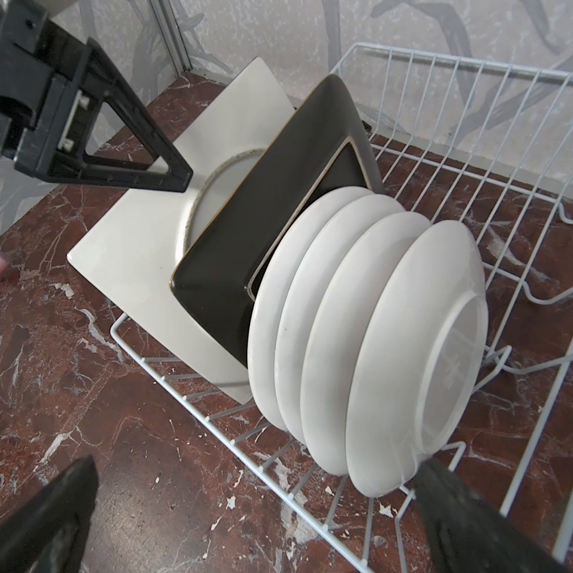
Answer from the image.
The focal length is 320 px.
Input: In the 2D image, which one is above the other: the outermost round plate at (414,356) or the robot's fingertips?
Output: the outermost round plate at (414,356)
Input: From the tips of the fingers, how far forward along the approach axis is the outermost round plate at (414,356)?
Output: 9.2 centimetres
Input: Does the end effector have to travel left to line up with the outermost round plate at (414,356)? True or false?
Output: false
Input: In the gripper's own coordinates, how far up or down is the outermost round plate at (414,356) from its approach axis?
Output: 3.3 centimetres down
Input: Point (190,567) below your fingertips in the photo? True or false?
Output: true
